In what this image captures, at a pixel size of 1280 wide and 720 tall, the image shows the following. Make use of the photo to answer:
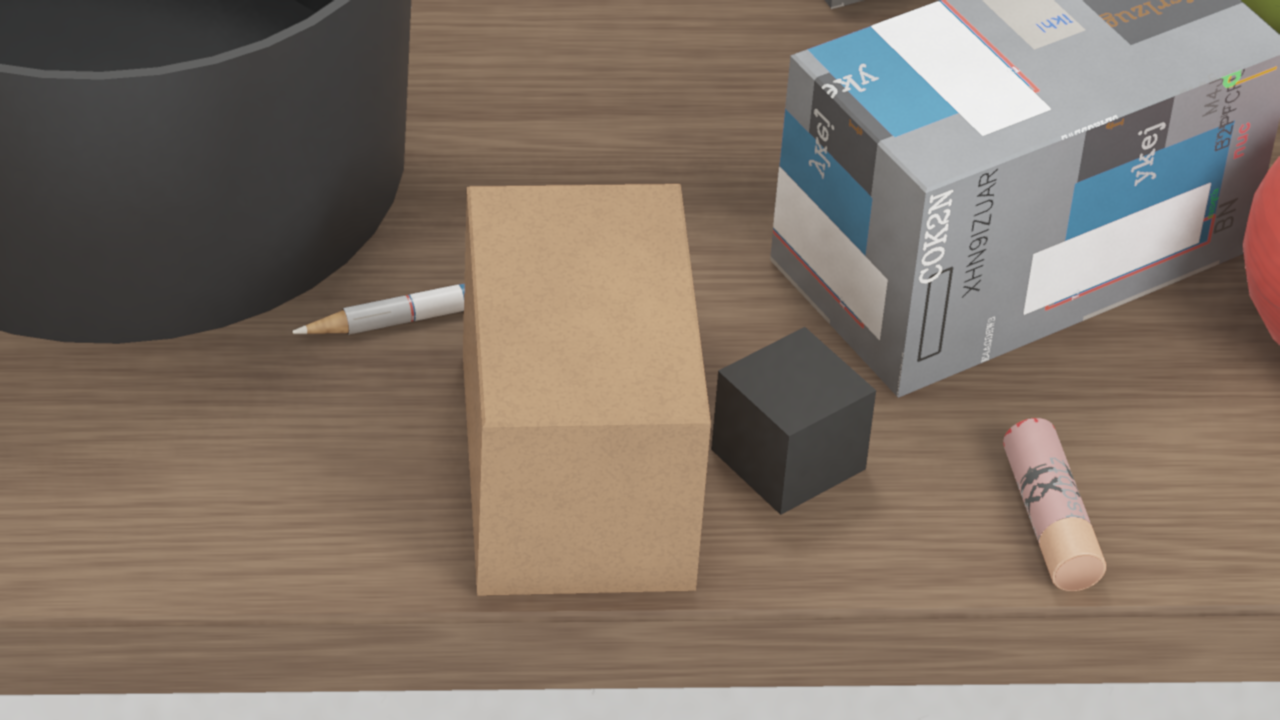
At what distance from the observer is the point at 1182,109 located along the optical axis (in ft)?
3.299

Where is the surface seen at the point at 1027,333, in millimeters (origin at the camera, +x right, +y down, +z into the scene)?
(106, -7, 1032)

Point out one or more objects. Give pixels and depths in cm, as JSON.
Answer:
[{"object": "cube", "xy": [792, 420], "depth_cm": 96.8}]

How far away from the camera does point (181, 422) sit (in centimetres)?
99.8

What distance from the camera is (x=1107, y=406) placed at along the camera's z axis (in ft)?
3.347

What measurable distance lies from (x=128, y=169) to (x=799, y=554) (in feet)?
0.658

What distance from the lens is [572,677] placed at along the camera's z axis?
3.187 ft

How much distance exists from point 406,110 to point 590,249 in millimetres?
119

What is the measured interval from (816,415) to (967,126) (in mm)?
87

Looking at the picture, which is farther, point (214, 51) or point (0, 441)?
point (214, 51)

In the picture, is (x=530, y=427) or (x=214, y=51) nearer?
(x=530, y=427)

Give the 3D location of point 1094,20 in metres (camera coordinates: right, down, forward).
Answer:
(0.123, -0.092, 1.020)

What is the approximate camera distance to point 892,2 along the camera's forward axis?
1142 mm

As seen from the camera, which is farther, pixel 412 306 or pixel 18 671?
pixel 412 306

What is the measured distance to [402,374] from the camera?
101.5 centimetres

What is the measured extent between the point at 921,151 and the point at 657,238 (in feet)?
0.239

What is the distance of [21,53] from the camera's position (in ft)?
3.603

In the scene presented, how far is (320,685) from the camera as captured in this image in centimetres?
96.8
